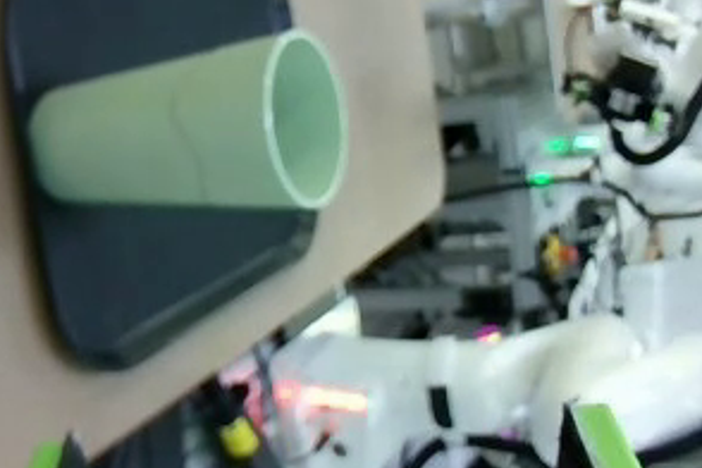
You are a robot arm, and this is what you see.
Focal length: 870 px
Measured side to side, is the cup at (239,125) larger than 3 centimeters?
yes
